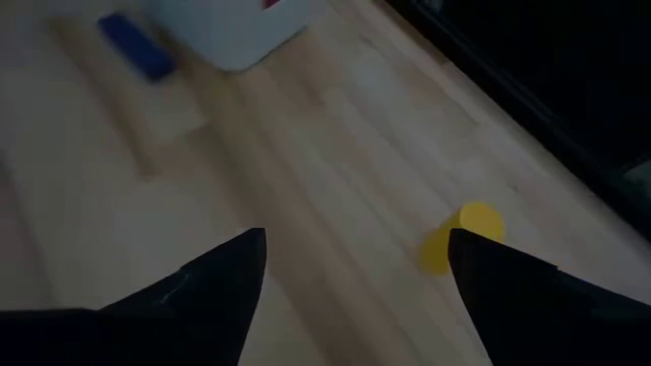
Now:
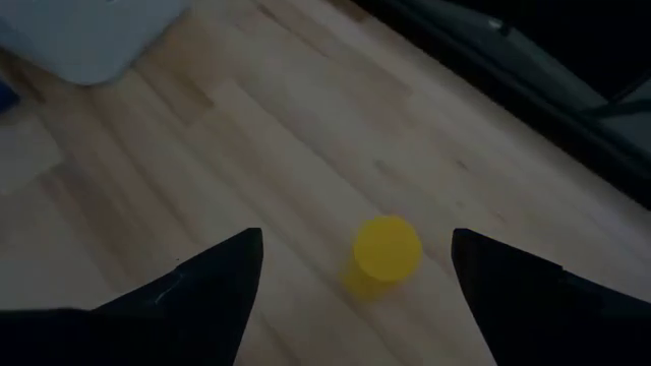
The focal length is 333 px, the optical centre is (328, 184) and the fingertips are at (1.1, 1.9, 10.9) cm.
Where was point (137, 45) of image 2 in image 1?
[270, 46]
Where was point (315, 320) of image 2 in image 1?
[400, 285]
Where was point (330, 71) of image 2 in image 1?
[416, 98]
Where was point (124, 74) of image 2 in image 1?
[254, 66]
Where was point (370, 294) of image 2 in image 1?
[443, 270]
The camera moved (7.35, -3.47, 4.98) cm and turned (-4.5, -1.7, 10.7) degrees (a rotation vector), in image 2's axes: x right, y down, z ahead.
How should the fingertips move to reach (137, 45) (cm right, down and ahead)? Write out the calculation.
In image 1: (270, 46)
Lens distortion: small
Corrected for the turn = (270, 46) rotated by (4.5, 1.7, -10.7) degrees = (250, 28)
Parallax in x = 250 - 137 = 113 px
Pixels from centre = 250 - 328 = -78 px
Depth = (focal length * move right - pixels from centre * move ahead) / parallax = (333 * 7.35 - (-78) * 4.98) / 113 = (2447.55 - (-388.44)) / 113 = 2835.99 / 113 = 25.1 cm
Right of the camera ≈ -14.6 cm
Down from the camera ≈ -10.7 cm
Offset = (right, down, depth) - fingertips = (-14.6, -10.7, 25.1) - (1.1, 1.9, 10.9) = (-15.7, -12.6, 14.2) cm
Between the fingers? no
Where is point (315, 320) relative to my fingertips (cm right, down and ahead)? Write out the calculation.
In image 1: (400, 285)
Lens distortion: small
Corrected for the turn = (400, 285) rotated by (4.5, 1.7, -10.7) degrees = (424, 242)
Parallax in x = 424 - 315 = 109 px
Pixels from centre = 424 - 328 = 96 px
Depth = (focal length * move right - pixels from centre * move ahead) / parallax = (333 * 7.35 - 96 * 4.98) / 109 = (2447.55 - 478.08) / 109 = 1969.47 / 109 = 18.1 cm
Right of the camera = (x - centre x) * depth / focal length = (315 - 328) * 18.1 / 333 = -0.7 cm
Down from the camera = (y - centre y) * depth / focal length = (320 - 184) * 18.1 / 333 = 7.4 cm
Offset = (right, down, depth) - fingertips = (-0.7, 7.4, 18.1) - (1.1, 1.9, 10.9) = (-1.8, 5.5, 7.2) cm
Between the fingers? no
